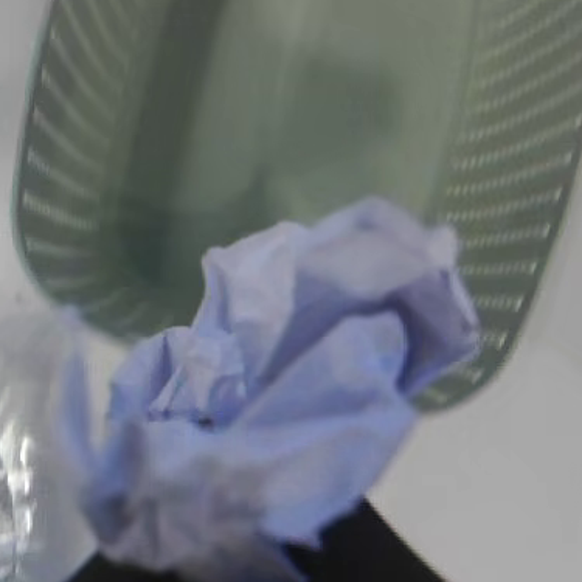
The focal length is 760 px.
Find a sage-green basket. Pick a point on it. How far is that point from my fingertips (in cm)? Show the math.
Where the fingertips would meet: pixel (244, 442), depth ~ 12.1 cm
Sage-green basket: pixel (528, 204), depth ~ 23.7 cm
Forward = object depth - fingertip depth = 23.7 - 12.1 = 11.6 cm
Right of the fingertips ~ 8.7 cm
Down from the fingertips ~ -5.0 cm
Distance = sqrt(forward**2 + right**2 + down**2) = sqrt(11.6**2 + 8.7**2 + (-5.0)**2) = 15.3 cm
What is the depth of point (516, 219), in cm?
24.1
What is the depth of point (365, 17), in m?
0.304
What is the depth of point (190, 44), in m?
0.299
